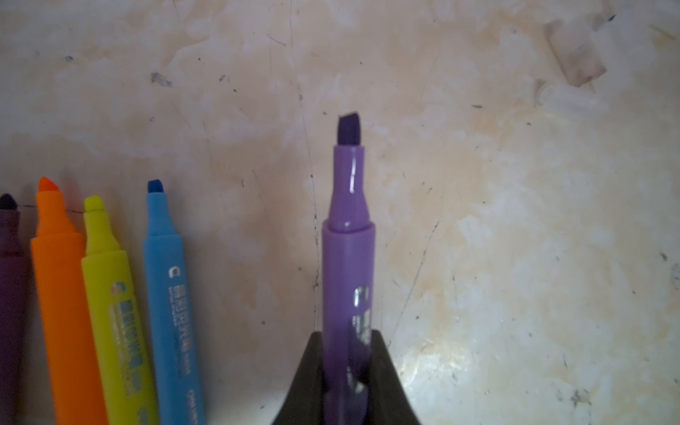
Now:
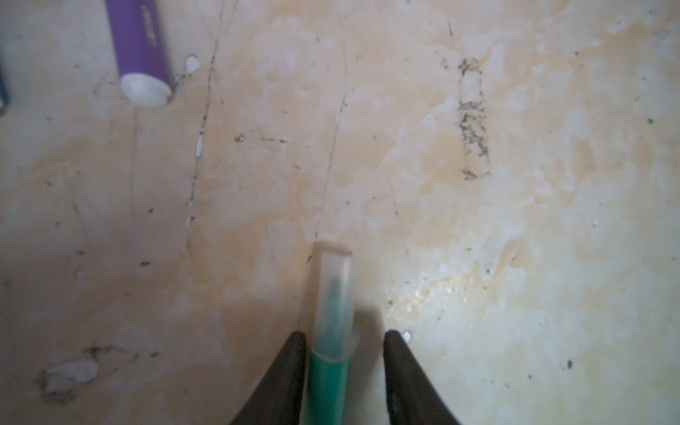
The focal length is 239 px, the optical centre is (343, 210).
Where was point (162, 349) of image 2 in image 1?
out of view
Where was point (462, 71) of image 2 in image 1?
[574, 402]
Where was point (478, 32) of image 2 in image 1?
[588, 362]
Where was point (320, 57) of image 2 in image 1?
[455, 393]
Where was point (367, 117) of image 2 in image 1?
out of view
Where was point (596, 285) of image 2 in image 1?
out of view
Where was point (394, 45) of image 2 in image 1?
[517, 379]
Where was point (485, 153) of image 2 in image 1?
out of view
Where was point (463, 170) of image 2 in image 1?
out of view
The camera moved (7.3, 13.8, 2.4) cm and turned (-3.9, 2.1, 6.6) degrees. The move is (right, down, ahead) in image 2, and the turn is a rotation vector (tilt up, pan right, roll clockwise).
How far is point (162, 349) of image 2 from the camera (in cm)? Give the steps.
In image 1: out of view, so can't triangulate
Depth ≈ 9.1 cm
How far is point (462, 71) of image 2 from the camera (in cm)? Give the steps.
In image 1: (574, 402)
Lens distortion: small, but non-square pixels can throw off triangulation
Depth ≈ 11.6 cm
